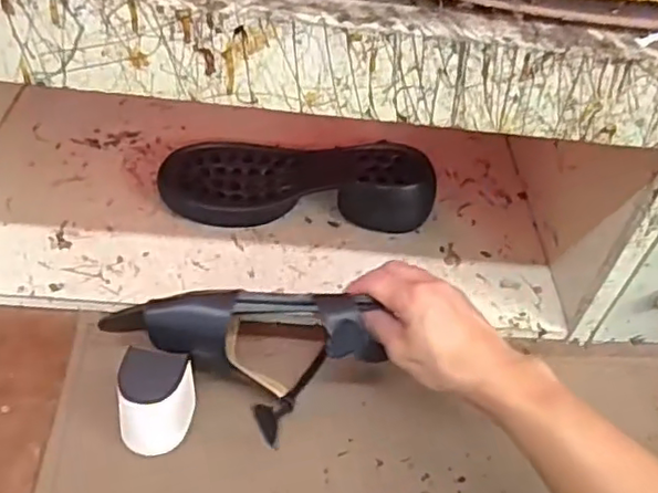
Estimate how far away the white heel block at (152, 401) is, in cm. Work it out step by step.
Edge pixels: (154, 348), (154, 457)
Actual span ≈ 7.5 cm
Span in the image = 457 - 348 = 109 px
Focal length ≈ 670 px
Depth = focal length · actual span / span in the image = 670 · 7.5 / 109 = 46.1 cm
